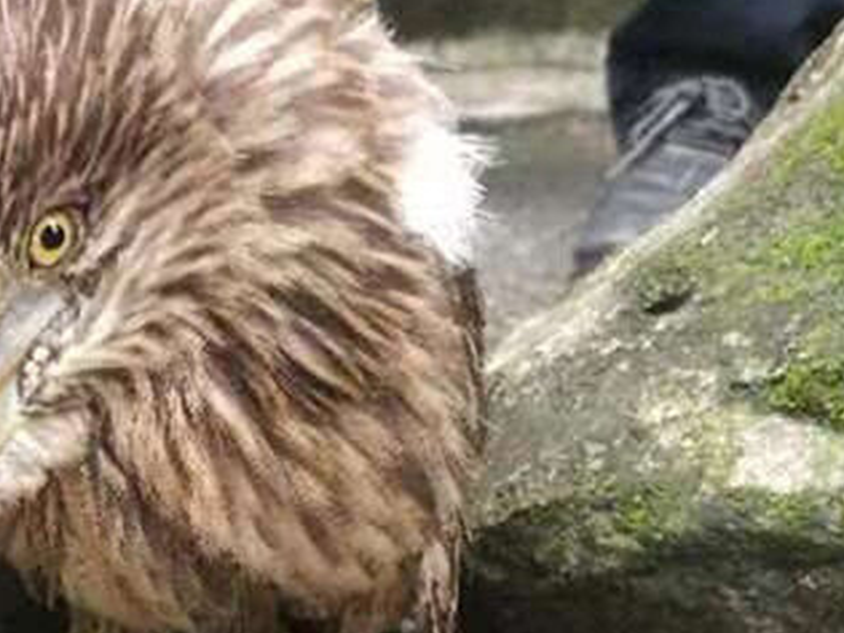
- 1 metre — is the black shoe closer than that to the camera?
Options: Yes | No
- No
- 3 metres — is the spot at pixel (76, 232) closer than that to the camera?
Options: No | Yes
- Yes
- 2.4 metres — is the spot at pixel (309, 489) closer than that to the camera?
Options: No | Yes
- Yes
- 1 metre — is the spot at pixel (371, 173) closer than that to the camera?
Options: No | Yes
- No
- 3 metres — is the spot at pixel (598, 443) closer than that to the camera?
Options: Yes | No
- Yes
